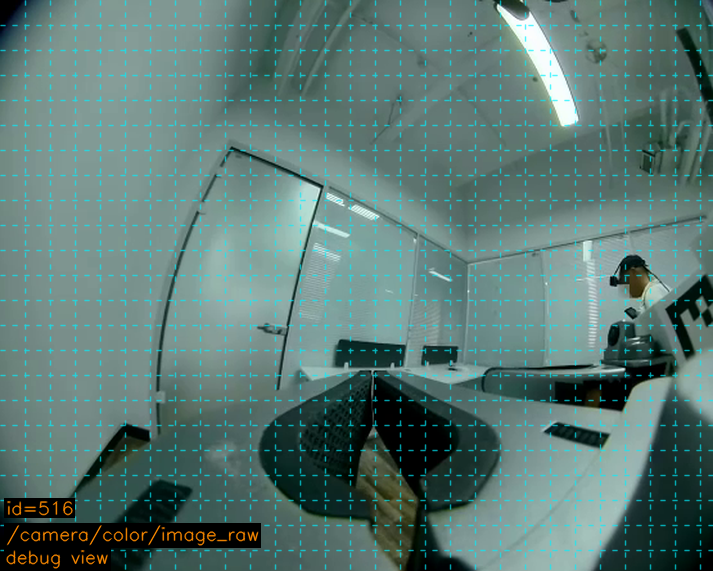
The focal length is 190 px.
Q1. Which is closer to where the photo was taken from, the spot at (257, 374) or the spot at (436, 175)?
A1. the spot at (257, 374)

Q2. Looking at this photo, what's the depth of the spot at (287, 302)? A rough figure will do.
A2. around 149 centimeters

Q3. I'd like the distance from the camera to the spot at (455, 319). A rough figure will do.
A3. around 260 centimeters

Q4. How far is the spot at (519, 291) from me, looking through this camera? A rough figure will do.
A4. around 215 centimeters

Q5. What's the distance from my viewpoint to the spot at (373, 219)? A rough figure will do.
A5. around 197 centimeters

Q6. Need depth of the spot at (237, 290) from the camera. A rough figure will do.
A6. around 130 centimeters

